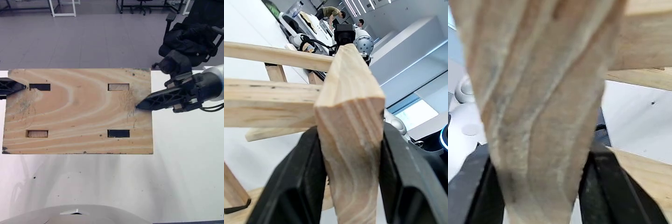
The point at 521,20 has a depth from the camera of 4.9 centimeters.
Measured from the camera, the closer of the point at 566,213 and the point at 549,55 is the point at 549,55.
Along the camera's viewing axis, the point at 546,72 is 5.5 centimeters out.
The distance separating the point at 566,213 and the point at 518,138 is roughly 4.2 centimeters.
